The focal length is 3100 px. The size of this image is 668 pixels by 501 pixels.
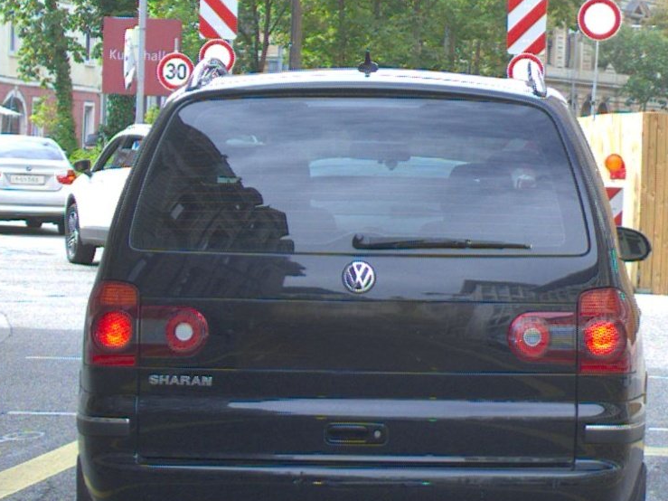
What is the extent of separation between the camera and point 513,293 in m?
8.83

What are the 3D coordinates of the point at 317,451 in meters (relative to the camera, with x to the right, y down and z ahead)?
(-0.05, 0.57, 8.83)

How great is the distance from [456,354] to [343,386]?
13.2 inches

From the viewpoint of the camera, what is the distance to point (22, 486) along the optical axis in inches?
531

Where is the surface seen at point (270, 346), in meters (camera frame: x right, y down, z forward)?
(-0.18, 0.27, 8.84)

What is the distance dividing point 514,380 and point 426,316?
32 centimetres

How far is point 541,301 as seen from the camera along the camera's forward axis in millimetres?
8836

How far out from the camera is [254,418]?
8.84m

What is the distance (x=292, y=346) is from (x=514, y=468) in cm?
72

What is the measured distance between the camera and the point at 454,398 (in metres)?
8.82

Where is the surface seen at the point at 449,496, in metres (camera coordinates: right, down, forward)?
(0.33, 0.69, 8.83)

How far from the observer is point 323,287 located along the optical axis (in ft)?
29.2

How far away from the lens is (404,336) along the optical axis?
8.82 meters

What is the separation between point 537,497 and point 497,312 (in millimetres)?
534

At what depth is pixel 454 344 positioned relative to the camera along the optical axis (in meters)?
8.87

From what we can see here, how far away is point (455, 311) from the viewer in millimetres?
8827
